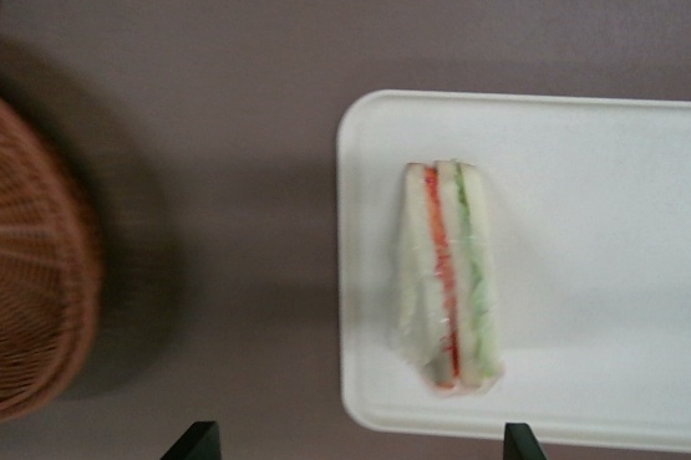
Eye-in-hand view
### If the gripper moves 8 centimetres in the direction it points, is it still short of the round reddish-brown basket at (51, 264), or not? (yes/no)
yes

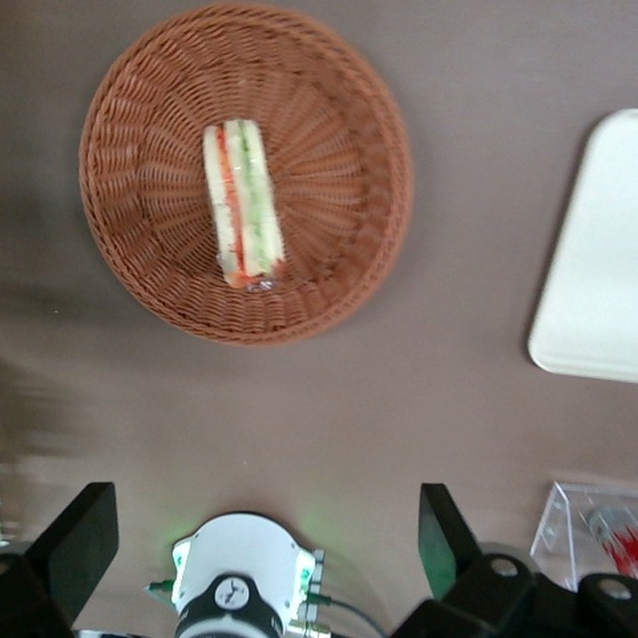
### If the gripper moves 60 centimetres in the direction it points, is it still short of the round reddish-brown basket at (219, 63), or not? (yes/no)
no

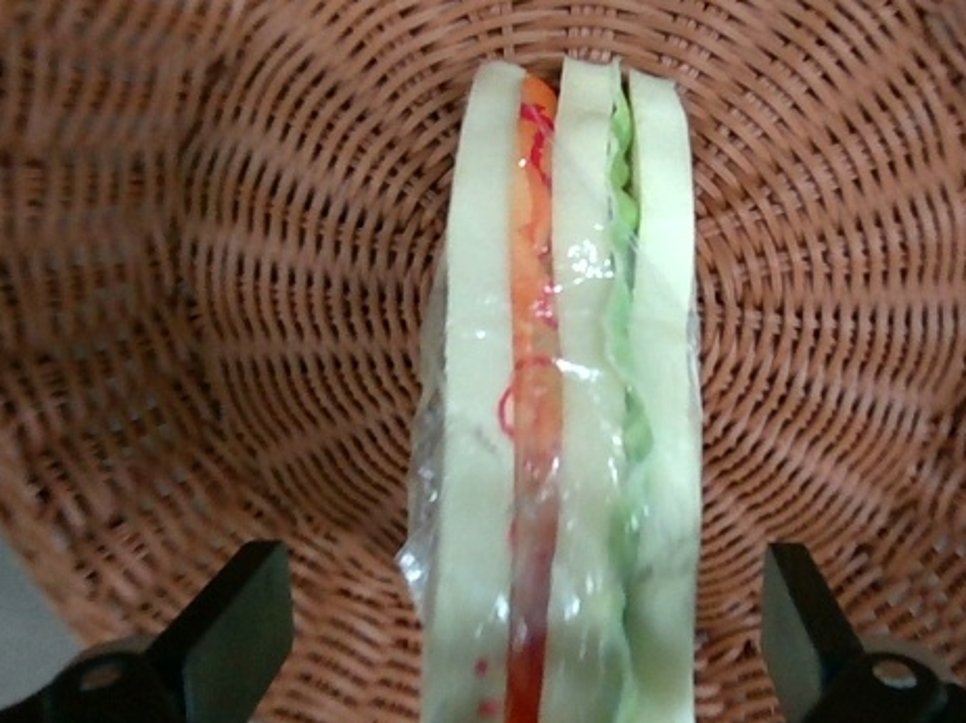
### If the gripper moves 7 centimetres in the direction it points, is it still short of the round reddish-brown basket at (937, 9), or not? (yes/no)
no

